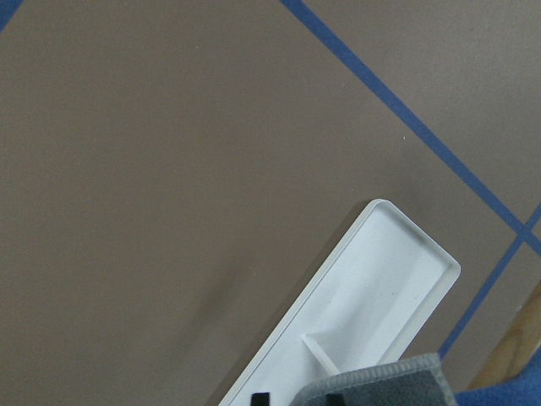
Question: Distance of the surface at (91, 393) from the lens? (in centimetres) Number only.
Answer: 25.8

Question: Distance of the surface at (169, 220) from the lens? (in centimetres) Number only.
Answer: 25.4

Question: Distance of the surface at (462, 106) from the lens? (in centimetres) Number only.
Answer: 30.3

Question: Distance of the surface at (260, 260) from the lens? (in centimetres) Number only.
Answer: 27.6

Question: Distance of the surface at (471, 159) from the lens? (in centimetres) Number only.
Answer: 31.5

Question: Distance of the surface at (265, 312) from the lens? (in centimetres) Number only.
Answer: 28.3

